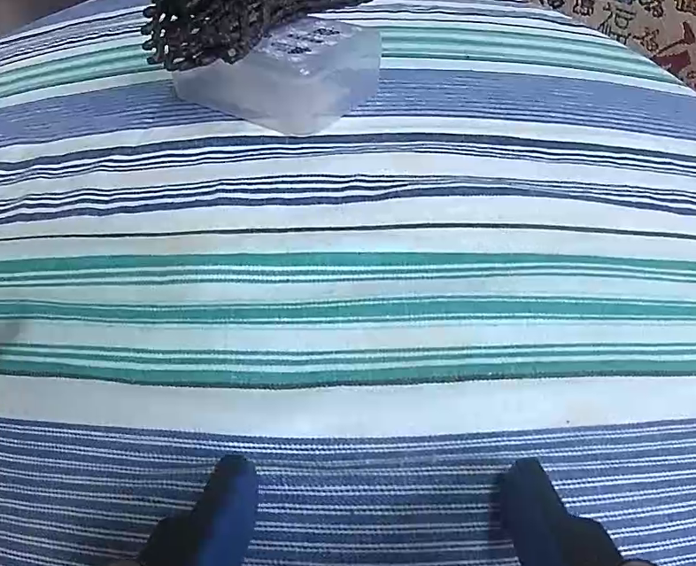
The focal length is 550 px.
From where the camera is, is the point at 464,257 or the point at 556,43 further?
the point at 556,43

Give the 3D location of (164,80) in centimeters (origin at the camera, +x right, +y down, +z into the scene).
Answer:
(-10.0, -11.1, 27.1)

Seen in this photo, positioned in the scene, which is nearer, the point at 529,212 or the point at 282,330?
the point at 282,330

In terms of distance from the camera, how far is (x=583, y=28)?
12.87 inches

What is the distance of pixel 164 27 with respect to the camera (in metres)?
0.195

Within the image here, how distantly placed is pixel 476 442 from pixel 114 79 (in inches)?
10.86

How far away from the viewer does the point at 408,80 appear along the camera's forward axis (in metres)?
0.258

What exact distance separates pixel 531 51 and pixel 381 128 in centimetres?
13.4

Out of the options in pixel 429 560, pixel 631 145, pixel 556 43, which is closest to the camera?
pixel 429 560

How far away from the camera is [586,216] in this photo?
188 millimetres

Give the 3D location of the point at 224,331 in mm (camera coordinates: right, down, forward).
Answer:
(-36, 14, 156)

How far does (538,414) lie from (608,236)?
0.271 ft

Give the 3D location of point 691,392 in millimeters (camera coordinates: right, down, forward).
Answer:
(102, 31, 136)

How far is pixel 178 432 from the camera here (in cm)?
13.5

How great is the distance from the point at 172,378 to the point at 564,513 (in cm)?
10.8

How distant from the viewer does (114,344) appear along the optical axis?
6.07 inches

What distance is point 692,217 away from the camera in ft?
0.622

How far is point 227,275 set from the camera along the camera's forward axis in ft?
0.561

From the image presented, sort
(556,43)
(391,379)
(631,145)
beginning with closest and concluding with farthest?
(391,379)
(631,145)
(556,43)

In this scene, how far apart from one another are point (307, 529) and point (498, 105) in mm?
205

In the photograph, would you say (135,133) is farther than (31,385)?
Yes

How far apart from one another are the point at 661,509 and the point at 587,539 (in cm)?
5.1

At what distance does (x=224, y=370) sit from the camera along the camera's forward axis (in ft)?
0.484
